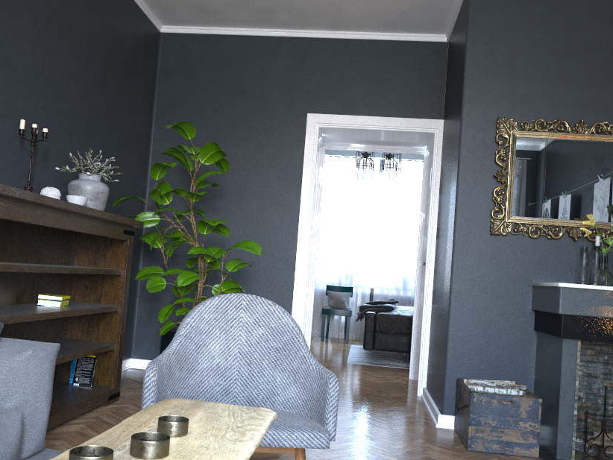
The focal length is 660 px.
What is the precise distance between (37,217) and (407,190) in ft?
25.0

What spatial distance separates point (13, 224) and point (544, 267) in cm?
322

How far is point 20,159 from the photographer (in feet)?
11.9

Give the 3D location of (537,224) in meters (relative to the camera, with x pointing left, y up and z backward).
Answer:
(-1.47, 0.04, -4.28)

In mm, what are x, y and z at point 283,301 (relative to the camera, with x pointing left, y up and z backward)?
(199, -603, -5558)

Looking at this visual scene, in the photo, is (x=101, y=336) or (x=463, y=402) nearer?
(x=463, y=402)

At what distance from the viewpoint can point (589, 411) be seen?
4.16 meters

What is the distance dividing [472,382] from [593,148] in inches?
66.7

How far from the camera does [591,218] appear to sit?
4.16 meters

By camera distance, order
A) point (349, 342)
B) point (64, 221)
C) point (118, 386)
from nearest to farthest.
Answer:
point (64, 221) < point (118, 386) < point (349, 342)

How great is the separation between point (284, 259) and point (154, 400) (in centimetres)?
351

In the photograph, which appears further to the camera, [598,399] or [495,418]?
[598,399]

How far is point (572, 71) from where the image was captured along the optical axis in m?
4.37

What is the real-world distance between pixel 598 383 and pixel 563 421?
2.09ft

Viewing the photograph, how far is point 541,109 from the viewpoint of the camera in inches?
172

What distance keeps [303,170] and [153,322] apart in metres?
1.84

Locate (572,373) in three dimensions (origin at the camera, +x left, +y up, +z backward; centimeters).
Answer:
(-147, -80, -370)

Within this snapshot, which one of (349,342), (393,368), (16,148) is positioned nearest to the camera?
(16,148)

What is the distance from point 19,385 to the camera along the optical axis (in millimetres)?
2125

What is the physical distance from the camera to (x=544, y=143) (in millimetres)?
4332

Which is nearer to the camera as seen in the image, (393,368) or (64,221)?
(64,221)

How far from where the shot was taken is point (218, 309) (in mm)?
2441

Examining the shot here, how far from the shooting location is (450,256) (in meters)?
4.42
